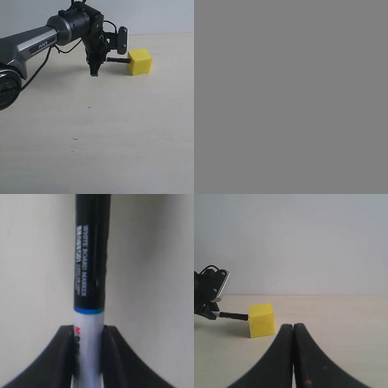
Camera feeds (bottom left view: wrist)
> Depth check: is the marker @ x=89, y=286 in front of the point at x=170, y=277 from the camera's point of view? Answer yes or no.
Yes.
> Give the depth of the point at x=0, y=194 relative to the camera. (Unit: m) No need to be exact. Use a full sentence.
The depth of the point at x=0, y=194 is 0.18 m.
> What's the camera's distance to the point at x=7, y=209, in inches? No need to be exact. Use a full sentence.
From the lens, the point at x=7, y=209 is about 7 in away.
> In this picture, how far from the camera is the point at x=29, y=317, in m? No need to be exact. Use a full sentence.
In this image, the depth of the point at x=29, y=317 is roughly 0.20 m.
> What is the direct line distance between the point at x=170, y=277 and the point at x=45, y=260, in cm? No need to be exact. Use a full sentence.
In the real scene, the point at x=170, y=277 and the point at x=45, y=260 are separated by 9 cm, point to point.
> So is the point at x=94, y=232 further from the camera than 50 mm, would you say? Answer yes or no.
Yes.
